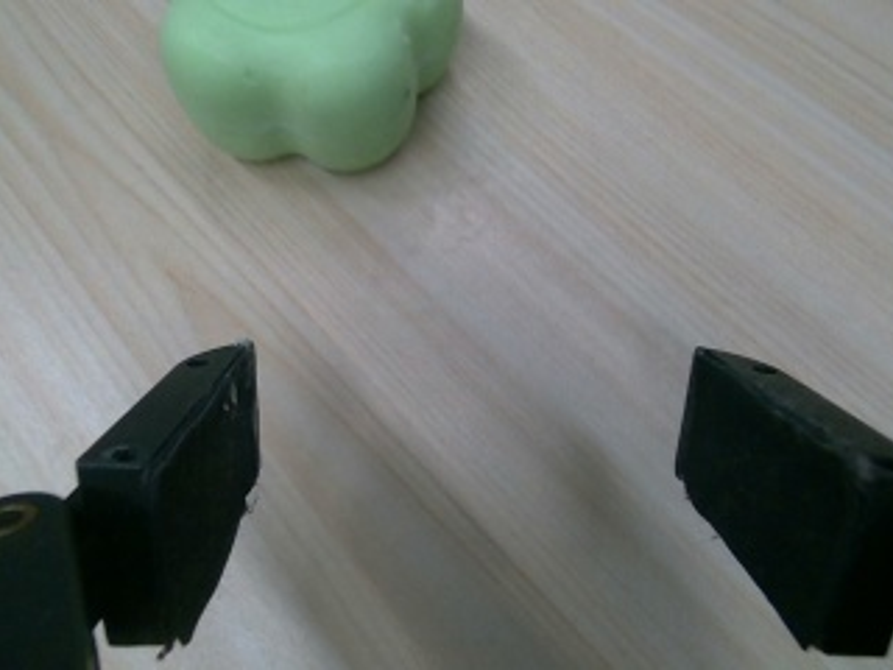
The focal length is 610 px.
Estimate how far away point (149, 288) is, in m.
0.137
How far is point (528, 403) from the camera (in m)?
0.127
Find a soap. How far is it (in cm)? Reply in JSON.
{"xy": [311, 68], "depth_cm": 11.3}
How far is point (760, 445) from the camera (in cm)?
7.6
